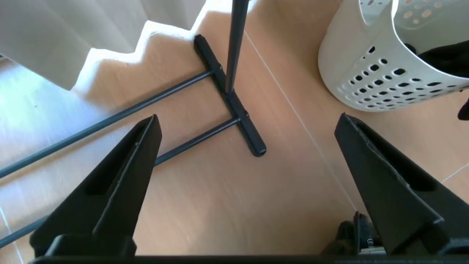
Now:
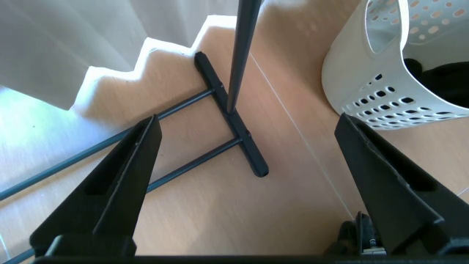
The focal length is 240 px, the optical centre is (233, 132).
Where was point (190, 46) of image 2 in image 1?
[189, 29]
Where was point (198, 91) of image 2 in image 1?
[197, 73]
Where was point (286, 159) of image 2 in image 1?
[284, 139]
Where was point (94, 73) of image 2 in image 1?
[96, 55]
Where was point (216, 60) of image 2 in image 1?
[215, 44]
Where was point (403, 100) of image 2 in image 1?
[396, 72]
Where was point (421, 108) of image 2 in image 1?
[413, 79]
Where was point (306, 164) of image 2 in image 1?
[303, 145]
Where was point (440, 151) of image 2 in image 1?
[434, 133]
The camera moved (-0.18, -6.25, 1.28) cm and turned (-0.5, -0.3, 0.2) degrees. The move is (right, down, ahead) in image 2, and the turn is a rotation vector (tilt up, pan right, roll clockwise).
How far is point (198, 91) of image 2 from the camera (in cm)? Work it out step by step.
In image 1: (197, 73)
Lens distortion: small
Without the rotation = (197, 73) rotated by (0.5, 0.3, -0.2) degrees = (198, 71)
Parallax in y = 71 - 91 = -20 px
Pixels from centre = 71 - 132 = -61 px
Depth = (focal length · move down - pixels from centre · move ahead) / parallax = (240 · (-6.25) - (-61) · 1.28) / (-20) = (-1500 - (-78.08)) / (-20) = -1421.92 / (-20) = 71.1 cm
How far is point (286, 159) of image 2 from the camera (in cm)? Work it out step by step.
In image 1: (284, 139)
Lens distortion: small
Without the rotation = (284, 139) rotated by (0.5, 0.3, -0.2) degrees = (285, 137)
Parallax in y = 137 - 159 = -22 px
Pixels from centre = 137 - 132 = 5 px
Depth = (focal length · move down - pixels from centre · move ahead) / parallax = (240 · (-6.25) - 5 · 1.28) / (-22) = (-1500 - 6.4) / (-22) = -1506.4 / (-22) = 68.5 cm
